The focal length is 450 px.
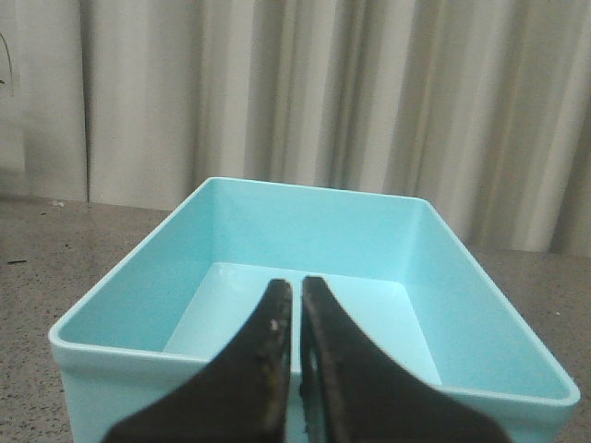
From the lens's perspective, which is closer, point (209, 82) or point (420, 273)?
point (420, 273)

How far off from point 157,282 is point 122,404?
0.435 feet

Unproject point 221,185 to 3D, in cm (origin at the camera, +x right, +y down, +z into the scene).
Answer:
(-8.2, -2.0, 49.5)

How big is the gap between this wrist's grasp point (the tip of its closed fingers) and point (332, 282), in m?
0.391

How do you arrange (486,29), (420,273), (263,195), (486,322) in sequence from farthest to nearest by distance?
(486,29), (263,195), (420,273), (486,322)

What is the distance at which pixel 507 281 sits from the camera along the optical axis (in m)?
0.579

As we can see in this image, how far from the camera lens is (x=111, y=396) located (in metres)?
0.211

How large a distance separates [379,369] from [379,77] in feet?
1.988

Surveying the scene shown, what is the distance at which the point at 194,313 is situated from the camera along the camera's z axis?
41.6 cm

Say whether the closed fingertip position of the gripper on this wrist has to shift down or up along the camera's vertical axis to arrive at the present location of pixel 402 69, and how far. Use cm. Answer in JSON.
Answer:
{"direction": "up", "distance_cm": 21.3}

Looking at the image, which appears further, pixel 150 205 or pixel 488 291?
pixel 150 205

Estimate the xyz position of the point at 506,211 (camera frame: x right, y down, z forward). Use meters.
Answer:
(0.318, 0.013, 0.693)

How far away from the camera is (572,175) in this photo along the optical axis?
2.202 feet

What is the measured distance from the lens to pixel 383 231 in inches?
19.77

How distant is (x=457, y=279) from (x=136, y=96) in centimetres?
50.1

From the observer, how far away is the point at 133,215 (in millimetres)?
650

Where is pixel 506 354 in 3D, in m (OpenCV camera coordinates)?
(0.120, 0.087, 0.263)

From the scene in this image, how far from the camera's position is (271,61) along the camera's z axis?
649mm

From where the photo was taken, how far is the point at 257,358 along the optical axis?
0.073 metres

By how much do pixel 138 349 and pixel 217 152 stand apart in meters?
0.412

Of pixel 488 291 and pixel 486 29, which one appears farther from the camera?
pixel 486 29

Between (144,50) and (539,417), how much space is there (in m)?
0.608

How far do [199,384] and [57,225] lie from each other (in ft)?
1.980

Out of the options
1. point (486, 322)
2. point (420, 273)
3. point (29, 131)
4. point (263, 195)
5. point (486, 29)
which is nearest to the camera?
point (486, 322)

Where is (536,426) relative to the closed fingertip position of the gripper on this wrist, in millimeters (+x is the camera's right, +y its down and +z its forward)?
(106, 65, 85)

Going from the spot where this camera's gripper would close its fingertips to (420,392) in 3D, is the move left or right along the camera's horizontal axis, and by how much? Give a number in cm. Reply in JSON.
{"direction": "right", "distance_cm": 1.7}

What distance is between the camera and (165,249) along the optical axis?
1.159 feet
